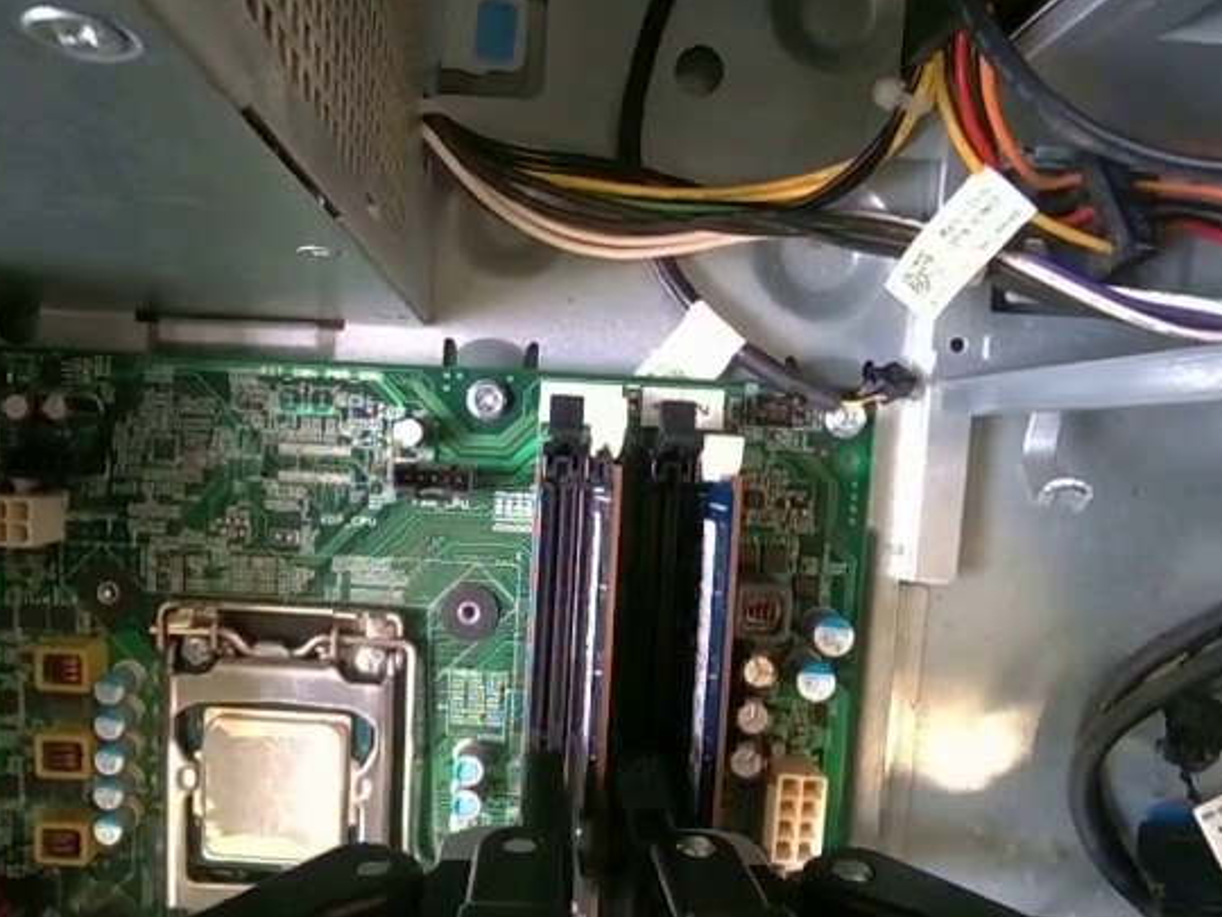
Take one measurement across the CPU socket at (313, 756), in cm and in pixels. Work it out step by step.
Real span ≈ 5.0 cm
Edge pixels: (168, 756), (410, 756)
Span in pixels = 410 − 168 = 242 px
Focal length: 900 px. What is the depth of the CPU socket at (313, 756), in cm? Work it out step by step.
Depth = focal length × real span ÷ span in pixels = 900 × 5.0 ÷ 242 = 18.6 cm
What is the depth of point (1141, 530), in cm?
19.8
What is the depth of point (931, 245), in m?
0.15
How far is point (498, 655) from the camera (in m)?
0.18
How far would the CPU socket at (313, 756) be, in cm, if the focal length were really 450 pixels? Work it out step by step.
Depth = focal length × real span ÷ span in pixels = 450 × 5.0 ÷ 242 = 9.3 cm
